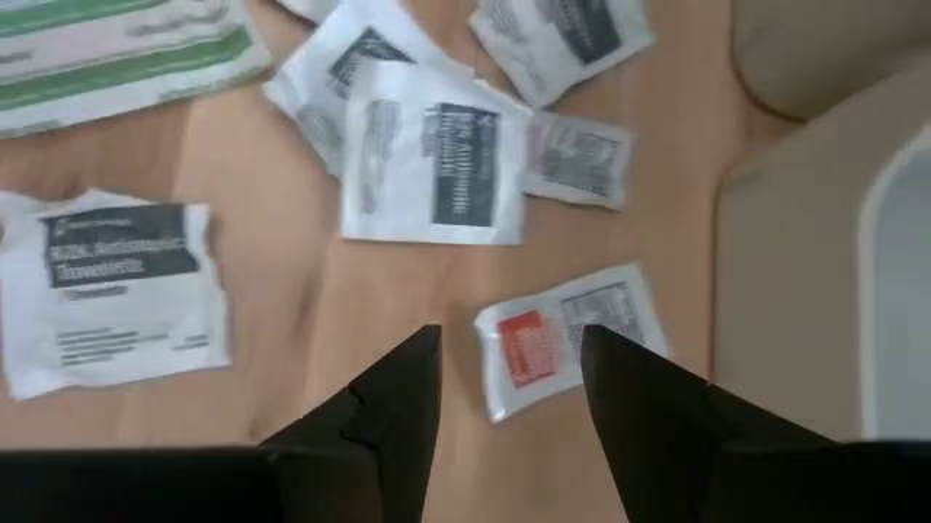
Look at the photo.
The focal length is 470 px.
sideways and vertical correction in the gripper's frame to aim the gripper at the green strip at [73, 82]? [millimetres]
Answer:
Go 117 millimetres left and 57 millimetres up.
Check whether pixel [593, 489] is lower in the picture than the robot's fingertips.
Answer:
Yes.
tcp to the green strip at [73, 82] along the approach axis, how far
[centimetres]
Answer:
Still 3.6 centimetres.
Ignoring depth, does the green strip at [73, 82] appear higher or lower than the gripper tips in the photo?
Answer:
In the photo, the green strip at [73, 82] appears higher than the gripper tips.
